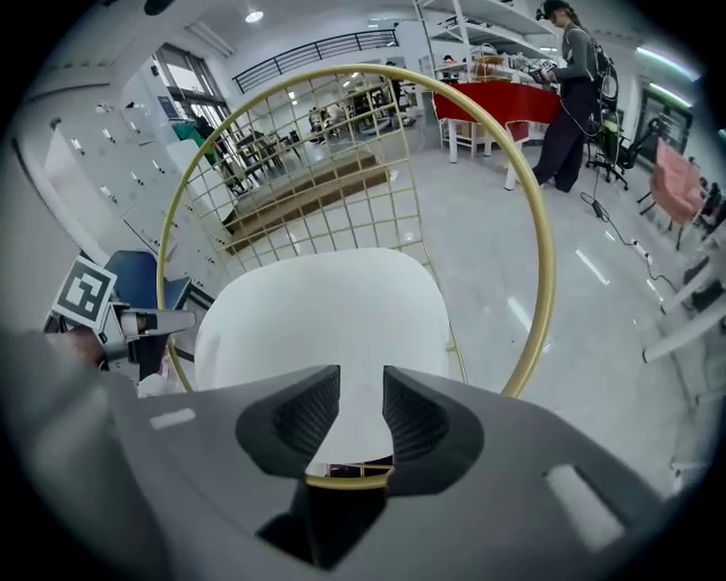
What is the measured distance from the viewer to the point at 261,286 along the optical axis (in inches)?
10.96

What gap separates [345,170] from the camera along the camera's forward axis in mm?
1542

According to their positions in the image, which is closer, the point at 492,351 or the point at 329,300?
the point at 329,300

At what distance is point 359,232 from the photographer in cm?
108.7

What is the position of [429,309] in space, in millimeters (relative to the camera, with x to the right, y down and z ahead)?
(73, 26, 180)

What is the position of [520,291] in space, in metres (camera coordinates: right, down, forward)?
(0.662, 0.022, 0.572)

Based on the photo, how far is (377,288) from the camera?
0.725ft

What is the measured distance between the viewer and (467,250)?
76.5 cm

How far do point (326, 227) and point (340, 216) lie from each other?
0.152 metres

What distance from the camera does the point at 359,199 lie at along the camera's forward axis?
136.2 cm

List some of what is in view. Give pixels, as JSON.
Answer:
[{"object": "person", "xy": [573, 92]}, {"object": "red table", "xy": [505, 108]}, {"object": "cushion", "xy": [323, 323]}]

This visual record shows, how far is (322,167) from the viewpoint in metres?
1.687

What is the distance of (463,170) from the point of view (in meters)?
1.250

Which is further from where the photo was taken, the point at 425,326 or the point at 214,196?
the point at 214,196

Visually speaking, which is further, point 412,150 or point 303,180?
point 412,150

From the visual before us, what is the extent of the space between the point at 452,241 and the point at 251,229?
1721 millimetres

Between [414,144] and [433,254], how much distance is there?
1.836 m

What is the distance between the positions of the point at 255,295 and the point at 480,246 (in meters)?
0.942
